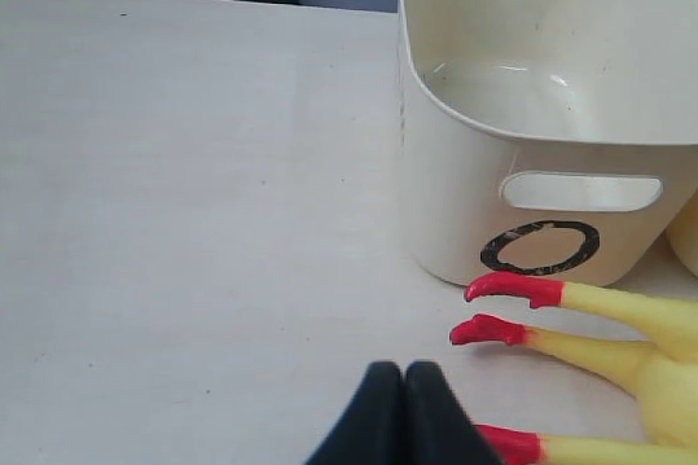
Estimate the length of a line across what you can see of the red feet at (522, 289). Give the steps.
Real size ≈ 4.5 cm
Edges: (469, 284), (561, 294)
Size in pixels = sqrt((561 - 469)^2 + (294 - 284)^2) = 93 px
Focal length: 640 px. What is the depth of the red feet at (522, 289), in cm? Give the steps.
Depth = focal length * real size / size in pixels = 640 * 4.5 / 93 = 31.0 cm
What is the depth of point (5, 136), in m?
0.442
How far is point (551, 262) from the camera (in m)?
0.371
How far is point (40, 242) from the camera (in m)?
0.392
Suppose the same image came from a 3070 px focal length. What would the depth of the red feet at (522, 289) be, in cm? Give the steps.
Depth = focal length * real size / size in pixels = 3070 * 4.5 / 93 = 148.5 cm
